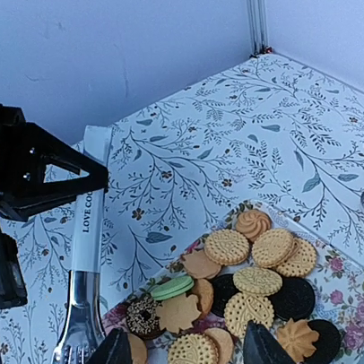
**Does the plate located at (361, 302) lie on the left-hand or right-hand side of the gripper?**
Right

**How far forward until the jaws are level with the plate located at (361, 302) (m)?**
0.118 m

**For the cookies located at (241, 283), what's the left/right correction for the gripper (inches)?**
Right: 2.1 in

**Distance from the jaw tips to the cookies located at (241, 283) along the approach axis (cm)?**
14.3 cm

